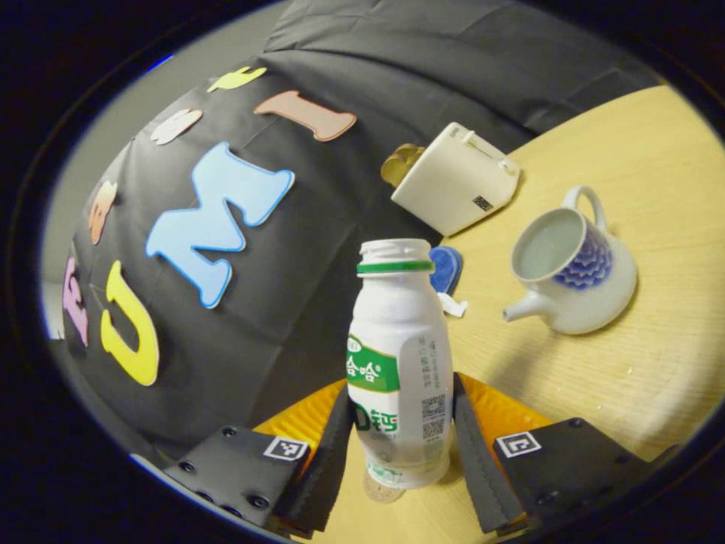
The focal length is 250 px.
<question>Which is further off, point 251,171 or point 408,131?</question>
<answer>point 408,131</answer>
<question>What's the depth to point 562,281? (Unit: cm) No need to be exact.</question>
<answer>about 10 centimeters</answer>
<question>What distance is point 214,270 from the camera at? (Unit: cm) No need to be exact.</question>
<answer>about 48 centimeters</answer>
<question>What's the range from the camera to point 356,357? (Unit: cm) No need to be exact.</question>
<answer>about 10 centimeters</answer>
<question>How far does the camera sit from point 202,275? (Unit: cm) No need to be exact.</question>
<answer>about 48 centimeters</answer>
